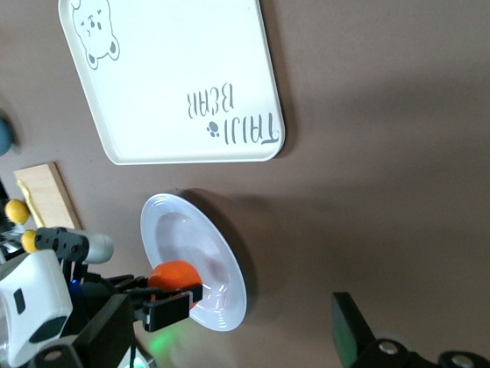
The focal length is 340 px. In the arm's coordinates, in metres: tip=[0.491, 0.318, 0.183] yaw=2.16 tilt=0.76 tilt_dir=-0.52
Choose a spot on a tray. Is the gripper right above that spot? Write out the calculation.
Tray: pixel (166, 39)
Where the gripper would land: (379, 174)
Offset right in the image ≈ -0.266 m
Offset up in the image ≈ 0.103 m
Image right, in the arm's axes = (cos(yaw), sin(yaw)) = (cos(2.16), sin(2.16)) = (-0.556, 0.831)
Image up, in the arm's axes = (-sin(yaw), cos(yaw)) = (-0.831, -0.556)
Move = offset right × image right + offset up × image up = -0.266 × (-0.556, 0.831) + 0.103 × (-0.831, -0.556) = (0.062, -0.278) m
Target = tip + move = (0.491, 0.318) + (0.062, -0.278) = (0.553, 0.040) m
Distance to move = √(0.062² + (-0.278)²) = 0.285 m
Lined up (within 0.02 m)? 0.285 ≥ 0.02, so no
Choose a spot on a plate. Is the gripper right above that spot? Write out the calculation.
Plate: pixel (176, 230)
Where the gripper would land: (379, 174)
Offset right in the image ≈ -0.282 m
Offset up in the image ≈ -0.168 m
Image right, in the arm's axes = (cos(yaw), sin(yaw)) = (cos(2.16), sin(2.16)) = (-0.556, 0.831)
Image up, in the arm's axes = (-sin(yaw), cos(yaw)) = (-0.831, -0.556)
Move = offset right × image right + offset up × image up = -0.282 × (-0.556, 0.831) + (-0.168) × (-0.831, -0.556) = (0.296, -0.141) m
Target = tip + move = (0.491, 0.318) + (0.296, -0.141) = (0.787, 0.177) m
Distance to move = √(0.296² + (-0.141)²) = 0.328 m
Lined up (within 0.02 m)? 0.328 ≥ 0.02, so no
